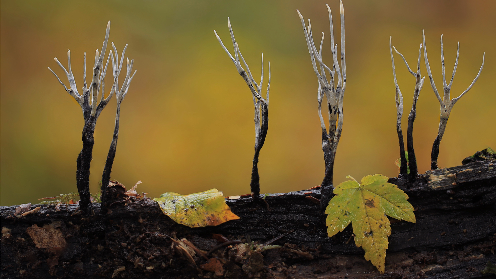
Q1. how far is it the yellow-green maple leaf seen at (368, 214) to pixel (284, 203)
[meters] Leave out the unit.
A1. 0.023

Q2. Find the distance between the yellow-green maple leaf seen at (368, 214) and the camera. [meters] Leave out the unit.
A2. 0.089

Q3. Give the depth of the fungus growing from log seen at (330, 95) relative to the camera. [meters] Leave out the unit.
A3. 0.094

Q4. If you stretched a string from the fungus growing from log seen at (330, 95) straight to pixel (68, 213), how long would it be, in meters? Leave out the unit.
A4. 0.081

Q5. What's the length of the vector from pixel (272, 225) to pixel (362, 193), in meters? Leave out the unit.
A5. 0.027

